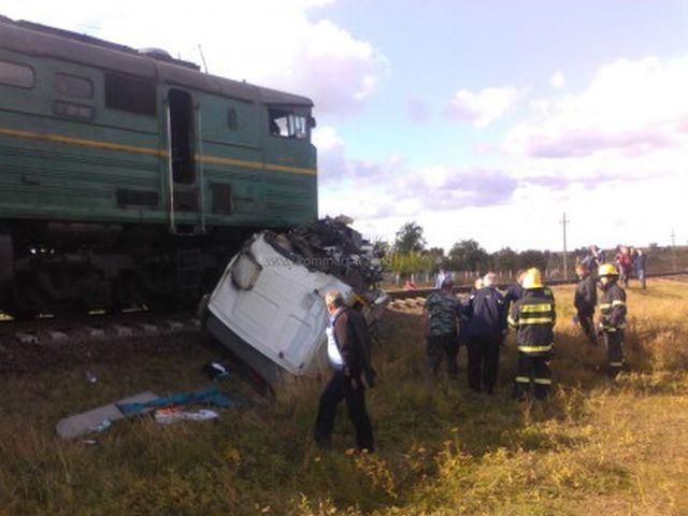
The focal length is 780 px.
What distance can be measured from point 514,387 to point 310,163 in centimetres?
576

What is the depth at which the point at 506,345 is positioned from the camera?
1225cm

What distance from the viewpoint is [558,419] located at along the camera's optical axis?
29.9 feet

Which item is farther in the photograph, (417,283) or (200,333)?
(417,283)

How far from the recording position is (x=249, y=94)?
1287 cm

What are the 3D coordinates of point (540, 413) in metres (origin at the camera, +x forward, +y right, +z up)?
(9.34, 2.35, -1.86)

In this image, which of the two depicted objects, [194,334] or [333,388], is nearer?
[333,388]

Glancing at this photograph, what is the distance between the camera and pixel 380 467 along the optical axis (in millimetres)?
6543

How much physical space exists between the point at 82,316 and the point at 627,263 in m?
19.9

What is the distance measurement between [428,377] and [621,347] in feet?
11.4

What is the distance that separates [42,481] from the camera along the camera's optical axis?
230 inches

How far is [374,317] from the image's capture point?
10633 mm

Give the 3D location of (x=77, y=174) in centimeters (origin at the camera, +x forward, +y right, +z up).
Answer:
(1042, -356, 111)

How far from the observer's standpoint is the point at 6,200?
9734 millimetres

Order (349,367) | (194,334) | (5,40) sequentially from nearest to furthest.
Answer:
(349,367) < (5,40) < (194,334)

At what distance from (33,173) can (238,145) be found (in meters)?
3.57

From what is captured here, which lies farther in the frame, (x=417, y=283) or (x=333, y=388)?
(x=417, y=283)

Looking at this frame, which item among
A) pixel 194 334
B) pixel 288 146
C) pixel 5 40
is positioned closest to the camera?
pixel 5 40

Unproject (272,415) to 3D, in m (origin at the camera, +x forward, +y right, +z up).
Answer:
(8.05, -0.74, -1.63)

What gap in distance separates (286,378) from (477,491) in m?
3.23

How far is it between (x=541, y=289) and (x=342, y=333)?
3.98 meters

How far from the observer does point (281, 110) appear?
13.4 meters

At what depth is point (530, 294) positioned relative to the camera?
400 inches
